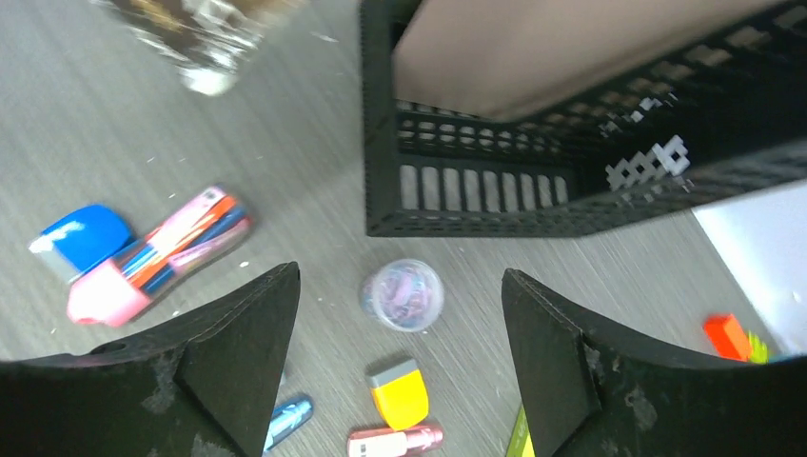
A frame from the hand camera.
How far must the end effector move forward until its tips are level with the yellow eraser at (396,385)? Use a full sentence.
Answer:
For the fingertips to be even with the yellow eraser at (396,385), the arm must advance 3.7 cm.
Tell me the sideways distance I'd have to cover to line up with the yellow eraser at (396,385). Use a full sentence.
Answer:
Taken left-right from the claw, the yellow eraser at (396,385) is located 0.5 cm to the left.
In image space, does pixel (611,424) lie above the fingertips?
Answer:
No.
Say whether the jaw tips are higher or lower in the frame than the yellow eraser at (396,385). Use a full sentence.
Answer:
The jaw tips are higher in the frame.
